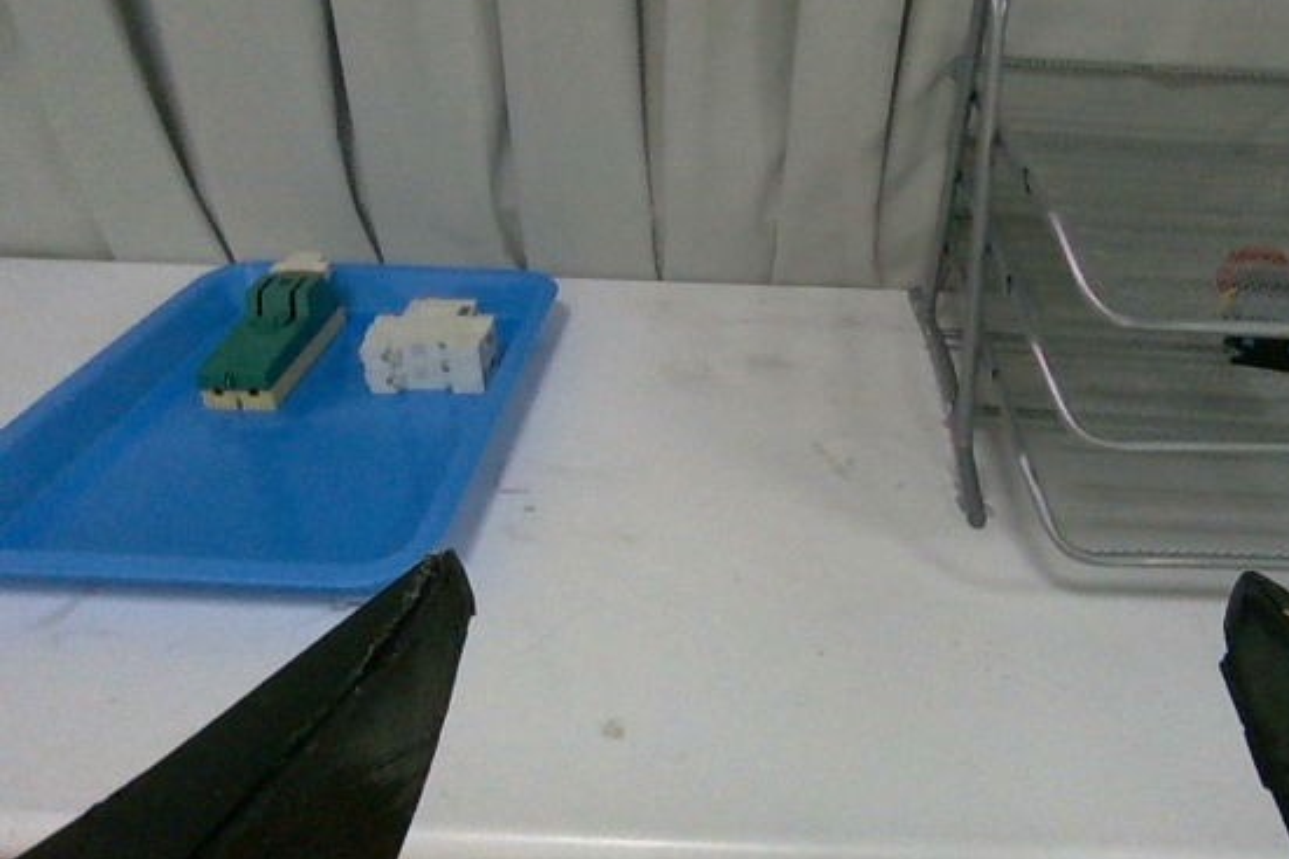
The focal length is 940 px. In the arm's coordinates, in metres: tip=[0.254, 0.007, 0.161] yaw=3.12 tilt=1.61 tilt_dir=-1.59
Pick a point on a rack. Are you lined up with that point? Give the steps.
Rack: at (972, 260)
Spot straight below the gripper: below the picture
Error right in the picture ≈ 0.120 m
Error up in the picture ≈ 0.405 m
Picture right, in the arm's axes = (cos(yaw), sin(yaw)) = (cos(3.12), sin(3.12)) = (-1.000, 0.022)
Picture up, in the arm's axes = (-sin(yaw), cos(yaw)) = (-0.022, -1.000)
Move = error right × picture right + error up × picture up = 0.120 × (-1.000, 0.022) + 0.405 × (-0.022, -1.000) = (-0.129, -0.402) m
New position = tip + move = (0.254, 0.007) + (-0.129, -0.402) = (0.125, -0.395) m
Length of the move = √((-0.129)² + (-0.402)²) = 0.422 m
Lined up (within 0.02 m)? 0.422 ≥ 0.02, so no
